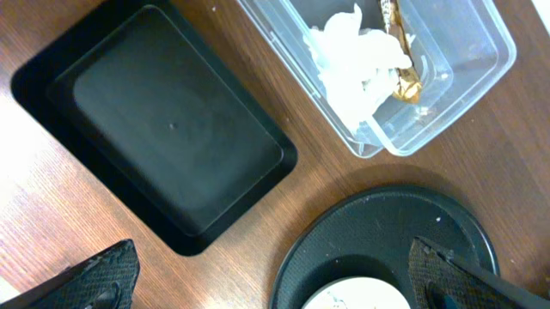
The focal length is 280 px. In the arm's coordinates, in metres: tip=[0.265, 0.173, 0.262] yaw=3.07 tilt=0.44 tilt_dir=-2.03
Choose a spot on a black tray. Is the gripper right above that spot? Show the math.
Black tray: pixel (172, 129)
Going straight down, the gripper lands at: (239, 169)
Gap right in the picture ~ -0.083 m
Gap up in the picture ~ 0.051 m
Picture right, in the arm's axes = (cos(yaw), sin(yaw)) = (cos(3.07), sin(3.07)) = (-0.997, 0.072)
Picture up, in the arm's axes = (-sin(yaw), cos(yaw)) = (-0.072, -0.997)
Move = gap right * picture right + gap up * picture up = -0.083 * (-0.997, 0.072) + 0.051 * (-0.072, -0.997) = (0.079, -0.057) m
Goal = tip + move = (0.265, 0.173) + (0.079, -0.057) = (0.344, 0.116) m
Length of the move = sqrt(0.079**2 + (-0.057)**2) = 0.097 m
Lined up (within 0.02 m)? 0.097 >= 0.02, so no
